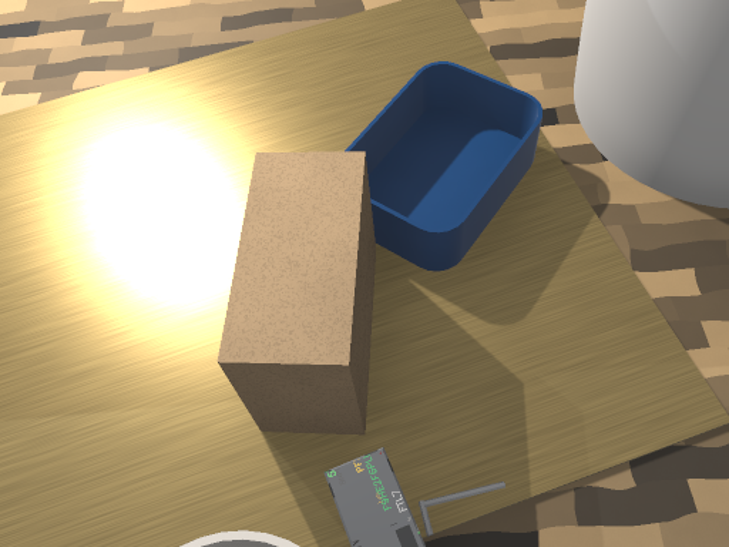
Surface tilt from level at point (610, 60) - 87 degrees
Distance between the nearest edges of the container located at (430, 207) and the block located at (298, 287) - 0.004 metres
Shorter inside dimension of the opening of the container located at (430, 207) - 0.084 metres
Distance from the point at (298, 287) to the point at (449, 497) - 0.135 metres
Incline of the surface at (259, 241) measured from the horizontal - 0 degrees
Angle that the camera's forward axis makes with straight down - 32 degrees
